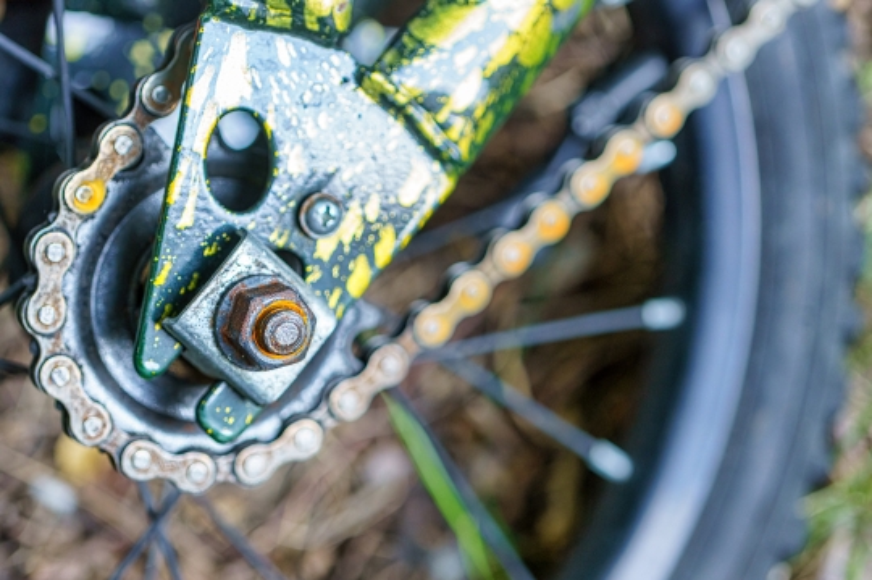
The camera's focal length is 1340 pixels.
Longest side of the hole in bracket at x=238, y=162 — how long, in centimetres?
2.0 centimetres

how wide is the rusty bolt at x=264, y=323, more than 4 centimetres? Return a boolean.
False

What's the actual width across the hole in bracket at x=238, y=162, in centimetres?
1.2 centimetres

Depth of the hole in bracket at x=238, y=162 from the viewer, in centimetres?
25.8 centimetres

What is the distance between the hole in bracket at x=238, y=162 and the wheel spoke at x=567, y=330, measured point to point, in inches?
5.2 inches

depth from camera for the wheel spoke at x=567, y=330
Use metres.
0.362 metres

